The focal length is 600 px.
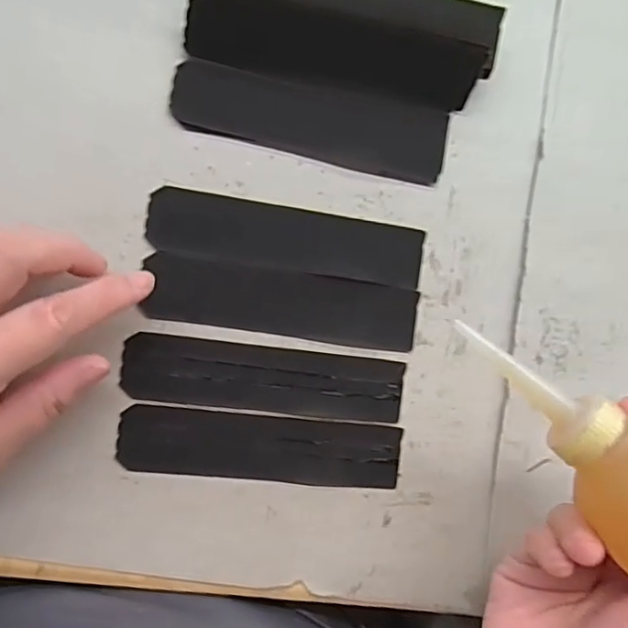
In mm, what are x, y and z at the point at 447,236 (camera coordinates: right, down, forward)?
(70, -41, 322)

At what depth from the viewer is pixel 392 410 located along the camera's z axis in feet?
1.02

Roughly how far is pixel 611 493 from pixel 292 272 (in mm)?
169

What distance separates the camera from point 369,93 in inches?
12.33

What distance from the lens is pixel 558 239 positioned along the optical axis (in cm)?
33.3

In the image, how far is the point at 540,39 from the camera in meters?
0.34

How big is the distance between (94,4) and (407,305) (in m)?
0.21

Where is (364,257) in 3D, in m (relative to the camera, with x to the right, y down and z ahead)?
(0.026, -0.029, 0.313)

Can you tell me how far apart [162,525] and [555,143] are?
0.29m

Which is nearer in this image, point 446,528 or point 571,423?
point 571,423

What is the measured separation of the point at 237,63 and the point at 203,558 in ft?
0.79

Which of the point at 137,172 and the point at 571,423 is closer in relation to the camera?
the point at 571,423

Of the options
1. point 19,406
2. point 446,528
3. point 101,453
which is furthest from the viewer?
point 446,528

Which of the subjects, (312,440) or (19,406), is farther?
(312,440)

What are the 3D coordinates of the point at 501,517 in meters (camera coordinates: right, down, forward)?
(0.098, 0.108, 0.320)

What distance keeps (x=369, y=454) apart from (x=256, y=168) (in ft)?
0.51

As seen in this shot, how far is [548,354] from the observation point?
33.2 centimetres

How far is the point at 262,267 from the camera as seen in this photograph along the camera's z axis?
0.982 feet

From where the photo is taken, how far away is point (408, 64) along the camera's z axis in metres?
0.31

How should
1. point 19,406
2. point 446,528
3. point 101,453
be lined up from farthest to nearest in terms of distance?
point 446,528 → point 101,453 → point 19,406

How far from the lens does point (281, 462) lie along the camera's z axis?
29.6 cm

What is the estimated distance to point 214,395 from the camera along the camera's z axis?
0.29m

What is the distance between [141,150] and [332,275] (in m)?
0.11
